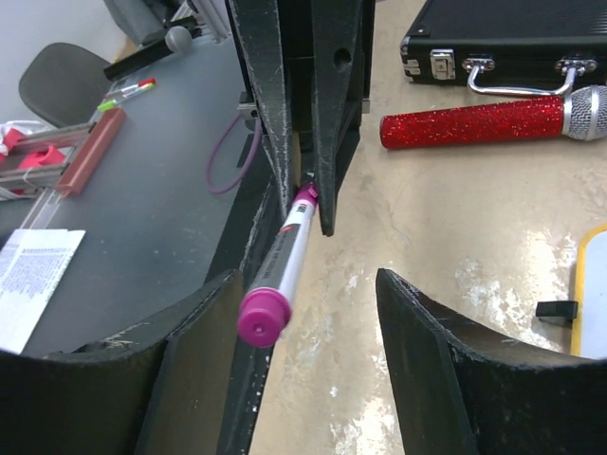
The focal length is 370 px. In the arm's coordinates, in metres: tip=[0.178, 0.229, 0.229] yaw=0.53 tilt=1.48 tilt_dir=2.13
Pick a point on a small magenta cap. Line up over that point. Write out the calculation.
Small magenta cap: pixel (264, 317)
Going straight down, the gripper lands at: (401, 387)
Gap right in the picture: about 0.016 m, after correcting for the viewing angle (in raw pixels, the point is left of the landing spot)
Gap up in the picture: about -0.042 m, after correcting for the viewing angle (in raw pixels, the point is above the landing spot)
Picture right, in the arm's axes = (cos(yaw), sin(yaw)) = (cos(0.53), sin(0.53)) = (0.863, 0.506)
Picture up, in the arm's axes = (-sin(yaw), cos(yaw)) = (-0.506, 0.863)
Move = gap right * picture right + gap up * picture up = 0.016 * (0.863, 0.506) + (-0.042) * (-0.506, 0.863) = (0.035, -0.028) m
New position = tip + move = (0.178, 0.229) + (0.035, -0.028) = (0.213, 0.201) m
Length of the move = sqrt(0.035^2 + (-0.028)^2) = 0.045 m
Lined up before moving (within 0.02 m)? 0.045 >= 0.02, so no
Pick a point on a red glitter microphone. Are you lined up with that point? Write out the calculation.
Red glitter microphone: pixel (579, 116)
Going straight down, the gripper lands at: (401, 387)
Gap right in the picture: about 0.203 m
Gap up in the picture: about 0.216 m
Picture right, in the arm's axes = (cos(yaw), sin(yaw)) = (cos(0.53), sin(0.53)) = (0.863, 0.506)
Picture up, in the arm's axes = (-sin(yaw), cos(yaw)) = (-0.506, 0.863)
Move = gap right * picture right + gap up * picture up = 0.203 * (0.863, 0.506) + 0.216 * (-0.506, 0.863) = (0.066, 0.289) m
New position = tip + move = (0.178, 0.229) + (0.066, 0.289) = (0.244, 0.518) m
Length of the move = sqrt(0.066^2 + 0.289^2) = 0.296 m
Lined up (within 0.02 m)? 0.296 >= 0.02, so no
